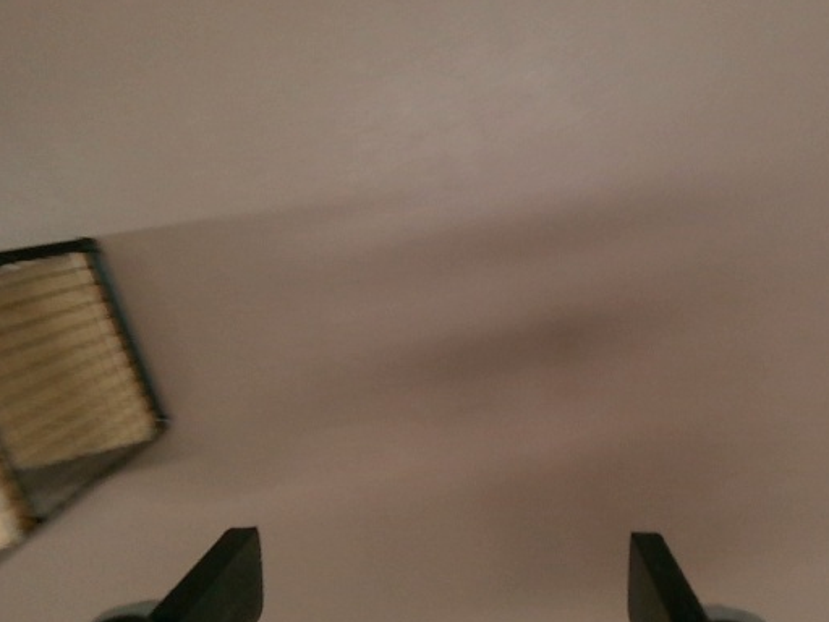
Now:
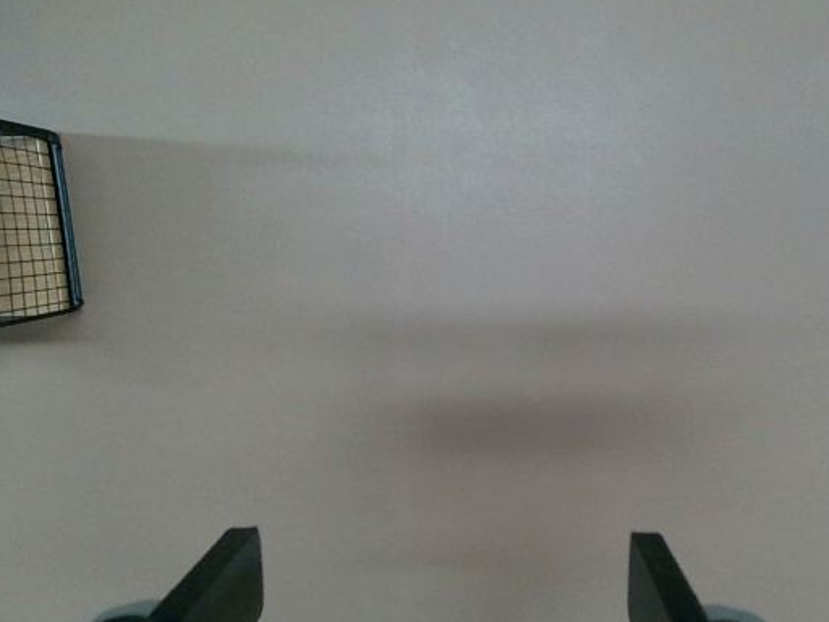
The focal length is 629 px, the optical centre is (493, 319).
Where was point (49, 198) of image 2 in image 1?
[105, 316]
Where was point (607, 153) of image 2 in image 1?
[742, 111]
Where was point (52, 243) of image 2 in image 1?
[120, 367]
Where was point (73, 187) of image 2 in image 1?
[129, 294]
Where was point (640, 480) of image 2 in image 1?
out of view
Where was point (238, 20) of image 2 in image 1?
[266, 55]
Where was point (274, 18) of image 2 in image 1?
[308, 42]
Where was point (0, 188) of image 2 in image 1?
[52, 326]
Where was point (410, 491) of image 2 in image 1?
[578, 544]
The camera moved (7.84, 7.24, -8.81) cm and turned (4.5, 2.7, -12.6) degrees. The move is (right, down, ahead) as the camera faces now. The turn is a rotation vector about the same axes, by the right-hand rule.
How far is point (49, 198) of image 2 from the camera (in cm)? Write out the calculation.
Match in image 1: (105, 316)
Lens distortion: small
Corrected for the turn = (105, 316) rotated by (-4.5, -2.7, 12.6) degrees = (69, 275)
Shift in y = 275 - 198 = 77 px
Pixels from centre = 275 - 319 = -44 px
Depth = (focal length * move down - pixels from centre * move ahead) / shift = (629 * 7.24 - (-44) * (-8.81)) / 77 = (4553.96 - 387.64) / 77 = 4166.32 / 77 = 54.1 cm
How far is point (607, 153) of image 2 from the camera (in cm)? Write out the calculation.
Match in image 1: (742, 111)
Lens distortion: small
Corrected for the turn = (742, 111) rotated by (-4.5, -2.7, 12.6) degrees = (737, 221)
Shift in x = 737 - 607 = 130 px
Pixels from centre = 737 - 493 = 244 px
Depth = (focal length * move right - pixels from centre * move ahead) / shift = (629 * 7.84 - 244 * (-8.81)) / 130 = (4931.36 - (-2149.64)) / 130 = 7081 / 130 = 54.5 cm
